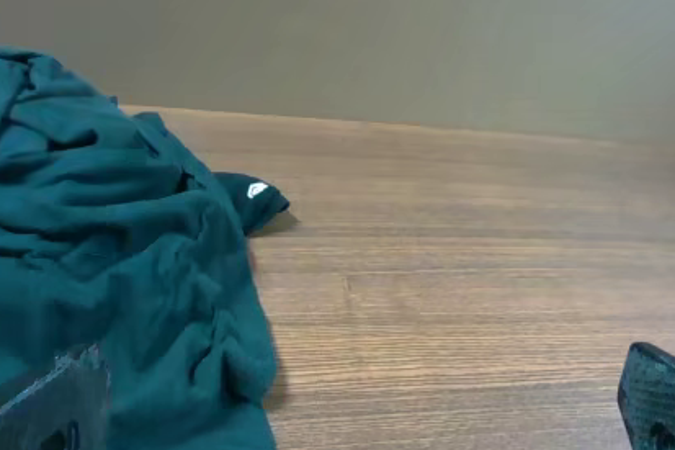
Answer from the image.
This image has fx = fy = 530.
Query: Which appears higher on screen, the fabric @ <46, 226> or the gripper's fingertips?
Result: In the shot, the fabric @ <46, 226> appears higher than the gripper's fingertips.
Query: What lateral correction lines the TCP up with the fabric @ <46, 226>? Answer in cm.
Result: That's 17.3 centimeters left.
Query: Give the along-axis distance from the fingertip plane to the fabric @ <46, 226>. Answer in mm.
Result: Looks like 173 millimeters.
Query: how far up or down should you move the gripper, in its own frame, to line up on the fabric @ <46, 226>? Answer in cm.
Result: It's 7.4 centimeters down.
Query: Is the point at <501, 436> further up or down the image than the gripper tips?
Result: The point at <501, 436> is further down in the image.
